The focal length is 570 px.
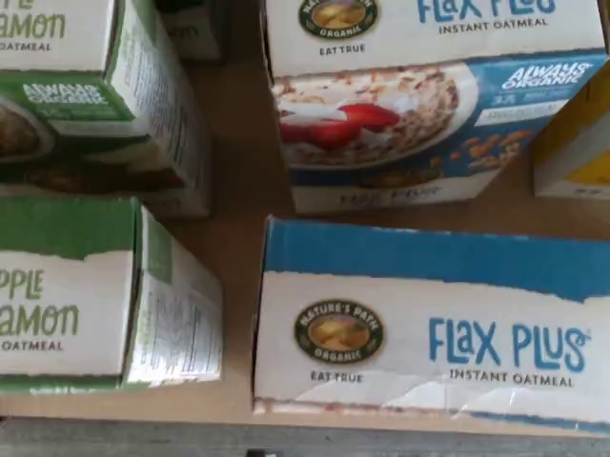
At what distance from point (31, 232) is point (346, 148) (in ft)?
0.466

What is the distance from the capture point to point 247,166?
40.8cm

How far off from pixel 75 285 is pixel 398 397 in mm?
112

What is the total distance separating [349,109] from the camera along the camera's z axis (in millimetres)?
233

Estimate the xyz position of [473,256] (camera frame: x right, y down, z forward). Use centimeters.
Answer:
(5.4, 0.6, 19.4)

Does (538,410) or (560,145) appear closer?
(538,410)

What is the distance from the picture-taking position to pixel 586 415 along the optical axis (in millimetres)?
181

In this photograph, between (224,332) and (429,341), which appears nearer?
(429,341)

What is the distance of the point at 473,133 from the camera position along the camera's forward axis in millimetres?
270

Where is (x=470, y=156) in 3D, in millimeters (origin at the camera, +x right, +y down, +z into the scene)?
(82, -43, 302)

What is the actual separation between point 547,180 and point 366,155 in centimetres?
16.5

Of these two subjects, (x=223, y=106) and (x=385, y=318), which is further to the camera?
(x=223, y=106)

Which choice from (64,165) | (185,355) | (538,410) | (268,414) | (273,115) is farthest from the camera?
(273,115)

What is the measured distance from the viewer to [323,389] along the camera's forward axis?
0.183 m

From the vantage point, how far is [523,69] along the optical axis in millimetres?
214

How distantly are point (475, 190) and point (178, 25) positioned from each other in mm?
219

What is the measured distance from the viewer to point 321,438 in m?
0.451

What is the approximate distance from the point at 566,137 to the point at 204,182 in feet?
0.751

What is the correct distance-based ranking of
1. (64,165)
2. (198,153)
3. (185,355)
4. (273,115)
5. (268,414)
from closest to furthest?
(185,355)
(64,165)
(198,153)
(268,414)
(273,115)

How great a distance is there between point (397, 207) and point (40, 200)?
246 millimetres

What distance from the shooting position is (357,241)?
19.5 cm

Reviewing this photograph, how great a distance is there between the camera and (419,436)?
450 millimetres

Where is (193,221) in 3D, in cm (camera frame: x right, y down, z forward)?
(-8.4, -1.2, 40.0)
